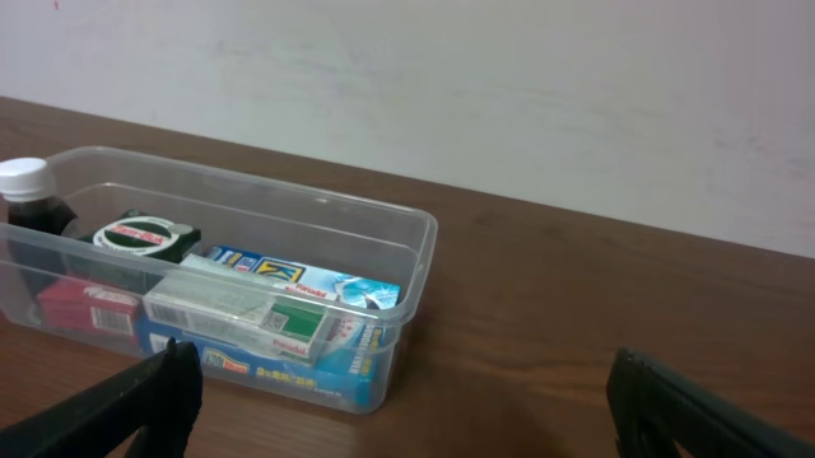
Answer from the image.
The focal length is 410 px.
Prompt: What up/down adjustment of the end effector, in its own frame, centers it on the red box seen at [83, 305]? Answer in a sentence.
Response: The gripper's vertical error to the red box seen at [83, 305], expressed in its own frame, is 96 mm down.

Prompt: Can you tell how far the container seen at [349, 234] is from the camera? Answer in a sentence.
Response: The depth of the container is 346 mm.

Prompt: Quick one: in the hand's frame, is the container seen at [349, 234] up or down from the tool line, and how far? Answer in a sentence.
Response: In the gripper's own frame, the vertical correction needed to align with the container seen at [349, 234] is 78 mm down.

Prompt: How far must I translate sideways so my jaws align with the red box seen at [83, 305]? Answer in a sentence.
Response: The side-to-side move that centers the gripper on the red box is 223 mm to the left.

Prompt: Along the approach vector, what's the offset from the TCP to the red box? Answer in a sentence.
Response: Counting only the direction the gripper points, the red box is ahead of the jaw tips by 162 mm.

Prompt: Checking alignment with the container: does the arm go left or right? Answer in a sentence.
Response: Measured against the claw, the container lies left.

